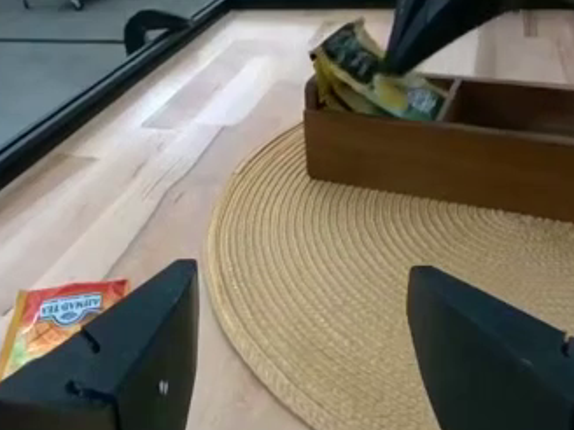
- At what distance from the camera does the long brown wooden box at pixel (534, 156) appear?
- Roughly 12.2in.
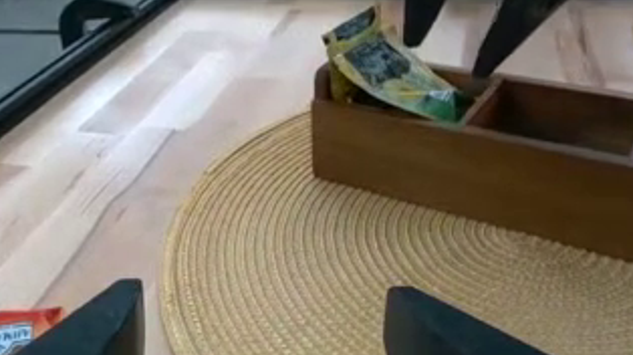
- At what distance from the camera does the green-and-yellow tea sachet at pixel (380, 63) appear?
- Roughly 14.6in.
